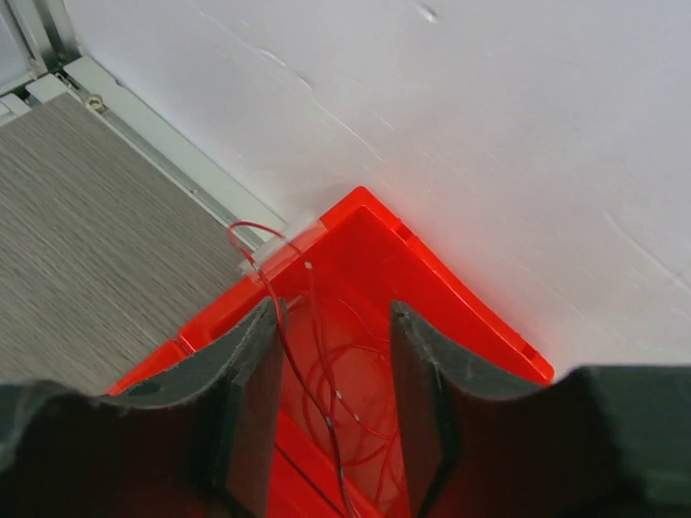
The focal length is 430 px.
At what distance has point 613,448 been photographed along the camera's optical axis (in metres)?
0.033

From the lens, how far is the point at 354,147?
21.5 cm

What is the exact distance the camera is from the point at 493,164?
0.172m

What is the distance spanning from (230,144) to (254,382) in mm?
225

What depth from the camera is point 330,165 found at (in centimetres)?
23.6

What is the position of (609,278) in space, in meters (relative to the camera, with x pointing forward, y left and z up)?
(0.175, -0.110, -0.007)

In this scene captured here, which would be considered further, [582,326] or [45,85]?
[45,85]

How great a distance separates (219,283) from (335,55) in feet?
0.497

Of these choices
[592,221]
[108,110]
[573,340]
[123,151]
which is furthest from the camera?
[108,110]

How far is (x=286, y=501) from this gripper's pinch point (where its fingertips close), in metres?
0.080

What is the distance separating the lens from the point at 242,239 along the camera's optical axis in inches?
11.13

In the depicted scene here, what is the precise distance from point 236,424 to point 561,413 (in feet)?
0.194

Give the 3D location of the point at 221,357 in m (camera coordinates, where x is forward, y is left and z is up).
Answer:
(0.093, 0.028, -0.021)

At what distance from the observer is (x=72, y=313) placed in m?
0.235

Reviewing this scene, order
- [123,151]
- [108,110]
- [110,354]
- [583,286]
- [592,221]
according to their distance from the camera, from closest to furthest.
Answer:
[592,221] < [583,286] < [110,354] < [123,151] < [108,110]

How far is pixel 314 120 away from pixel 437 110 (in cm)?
7.3

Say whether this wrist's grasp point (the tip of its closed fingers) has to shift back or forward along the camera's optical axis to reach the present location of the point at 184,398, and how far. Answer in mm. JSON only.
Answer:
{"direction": "back", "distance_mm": 83}

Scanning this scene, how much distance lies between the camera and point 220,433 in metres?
0.069

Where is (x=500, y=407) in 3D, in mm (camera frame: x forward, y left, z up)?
(47, -17, -16)

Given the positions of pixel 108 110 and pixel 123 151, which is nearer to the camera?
pixel 123 151

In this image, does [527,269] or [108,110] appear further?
[108,110]

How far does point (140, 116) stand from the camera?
0.312m

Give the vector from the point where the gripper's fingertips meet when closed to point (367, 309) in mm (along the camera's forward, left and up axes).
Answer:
(129, -17, -13)

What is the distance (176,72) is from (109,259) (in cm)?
12.4

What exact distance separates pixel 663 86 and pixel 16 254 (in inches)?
12.10

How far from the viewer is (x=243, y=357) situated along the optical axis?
0.094 metres

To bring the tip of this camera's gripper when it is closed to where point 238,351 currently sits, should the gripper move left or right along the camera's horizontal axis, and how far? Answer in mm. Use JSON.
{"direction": "left", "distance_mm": 22}
